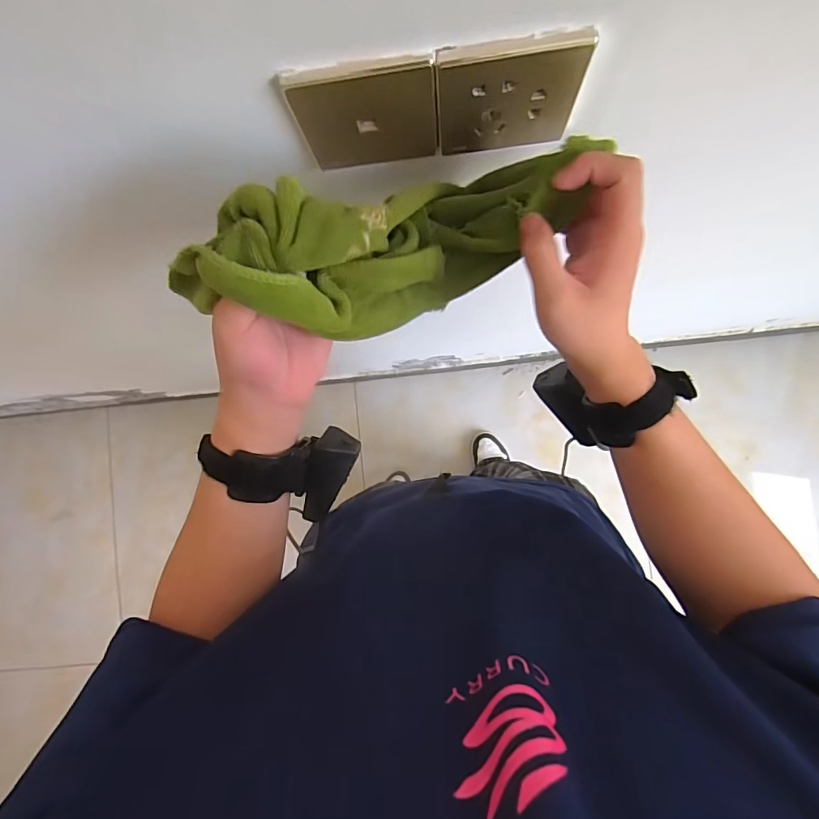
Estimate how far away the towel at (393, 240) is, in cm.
28.0
